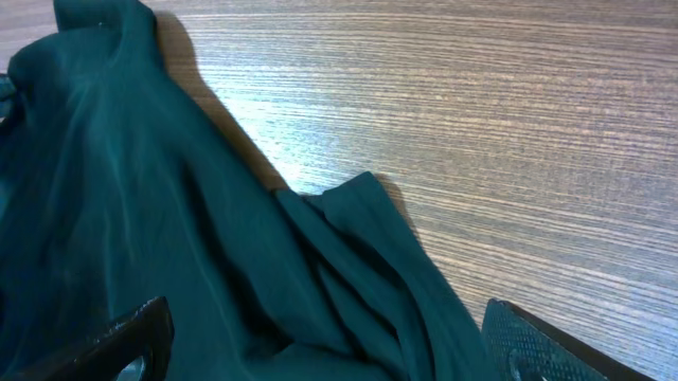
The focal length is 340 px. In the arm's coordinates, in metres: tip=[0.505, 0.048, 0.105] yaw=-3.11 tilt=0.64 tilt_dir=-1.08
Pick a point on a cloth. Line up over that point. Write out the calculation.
Cloth: at (298, 278)
Spot straight below the gripper: (394, 275)
Gap right in the picture ≈ -0.058 m
Gap up in the picture ≈ -0.004 m
Picture right, in the arm's axes = (cos(yaw), sin(yaw)) = (cos(-3.11), sin(-3.11)) = (-1.000, -0.032)
Picture up, in the arm's axes = (-sin(yaw), cos(yaw)) = (0.032, -1.000)
Move = gap right × picture right + gap up × picture up = -0.058 × (-1.000, -0.032) + (-0.004) × (0.032, -1.000) = (0.058, 0.006) m
New position = tip + move = (0.505, 0.048) + (0.058, 0.006) = (0.563, 0.054) m
Length of the move = √(0.058² + 0.006²) = 0.058 m
Lined up to begin with (within 0.02 m)? 0.058 ≥ 0.02, so no
